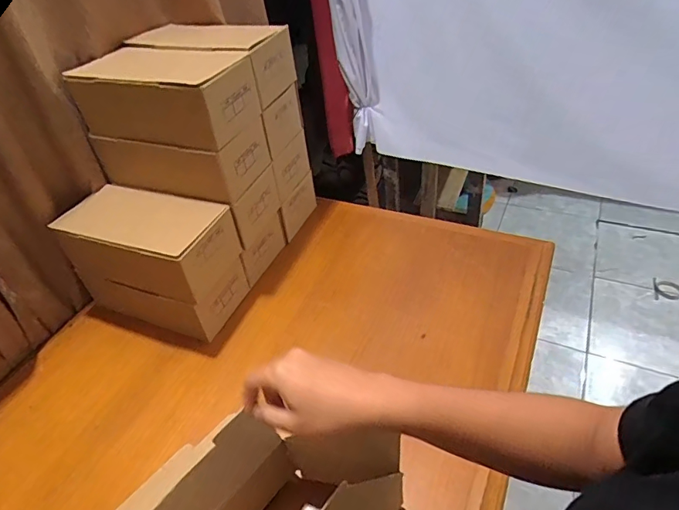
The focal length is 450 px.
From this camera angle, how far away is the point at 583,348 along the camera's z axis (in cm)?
156.3

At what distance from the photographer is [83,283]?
825 millimetres

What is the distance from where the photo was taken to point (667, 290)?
166.1cm

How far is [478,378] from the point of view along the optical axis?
0.722 m

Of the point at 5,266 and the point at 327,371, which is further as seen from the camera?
the point at 5,266

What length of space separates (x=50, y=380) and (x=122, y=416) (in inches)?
6.56

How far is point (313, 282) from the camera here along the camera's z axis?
2.778 ft

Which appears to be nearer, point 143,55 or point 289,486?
point 289,486

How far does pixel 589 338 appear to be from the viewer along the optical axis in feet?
5.214

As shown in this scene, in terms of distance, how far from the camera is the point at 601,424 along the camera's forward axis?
36.0cm

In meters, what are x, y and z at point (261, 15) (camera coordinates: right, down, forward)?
(-0.157, -0.479, 0.887)

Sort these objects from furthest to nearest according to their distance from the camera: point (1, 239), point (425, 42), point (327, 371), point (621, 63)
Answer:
point (425, 42)
point (621, 63)
point (1, 239)
point (327, 371)

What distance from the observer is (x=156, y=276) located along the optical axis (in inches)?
26.73

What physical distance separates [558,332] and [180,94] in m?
1.493

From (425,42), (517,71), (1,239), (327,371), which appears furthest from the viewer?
(425,42)

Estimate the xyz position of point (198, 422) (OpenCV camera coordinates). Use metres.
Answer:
(-0.213, 0.251, 0.669)

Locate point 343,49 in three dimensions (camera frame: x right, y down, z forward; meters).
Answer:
(0.008, -0.491, 1.067)

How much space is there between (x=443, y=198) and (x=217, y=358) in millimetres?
1397

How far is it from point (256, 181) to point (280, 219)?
0.133 m

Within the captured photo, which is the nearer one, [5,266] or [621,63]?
[5,266]

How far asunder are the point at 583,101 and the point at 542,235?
1250 mm

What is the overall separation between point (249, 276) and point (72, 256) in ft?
0.982

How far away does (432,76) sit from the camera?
1.243m
